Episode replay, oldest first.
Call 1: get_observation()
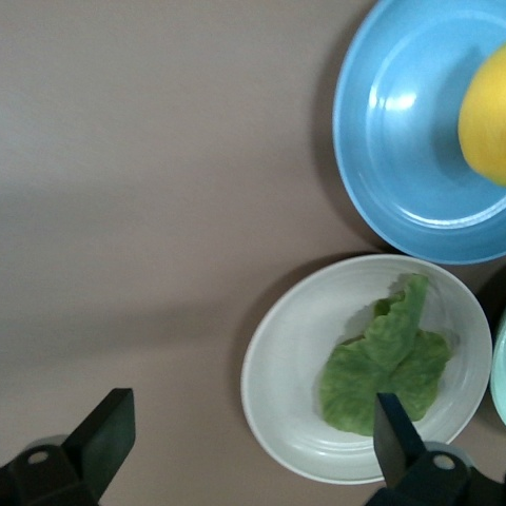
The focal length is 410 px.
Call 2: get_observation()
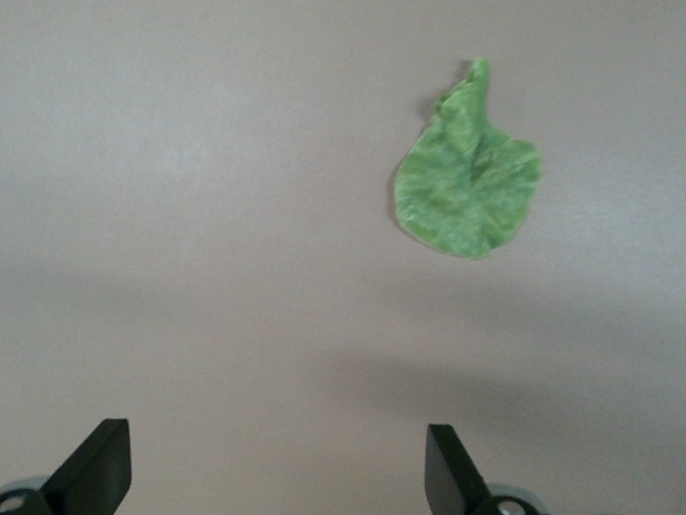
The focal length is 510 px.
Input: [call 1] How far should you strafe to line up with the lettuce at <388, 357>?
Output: Approximately 9.0 cm to the right.
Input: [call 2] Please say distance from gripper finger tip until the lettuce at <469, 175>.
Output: About 28.8 cm straight-line.
